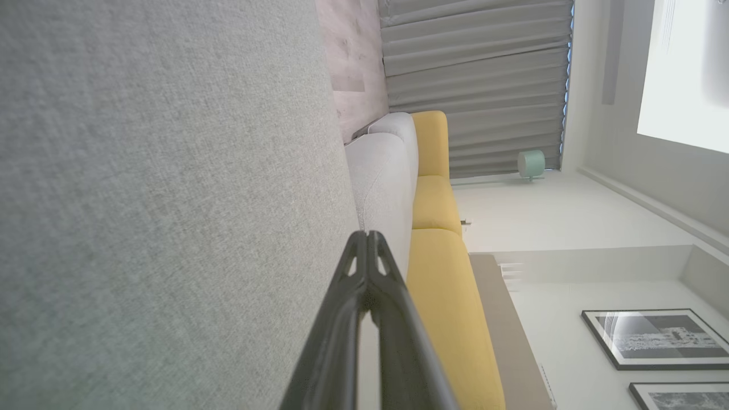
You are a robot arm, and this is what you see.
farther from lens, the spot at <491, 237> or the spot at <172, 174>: The spot at <491, 237>
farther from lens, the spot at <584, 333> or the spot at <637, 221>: The spot at <637, 221>
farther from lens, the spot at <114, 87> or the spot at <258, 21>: The spot at <258, 21>
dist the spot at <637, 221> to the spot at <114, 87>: 9.6 feet
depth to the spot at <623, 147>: 8.6 feet
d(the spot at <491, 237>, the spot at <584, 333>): 2.7 feet
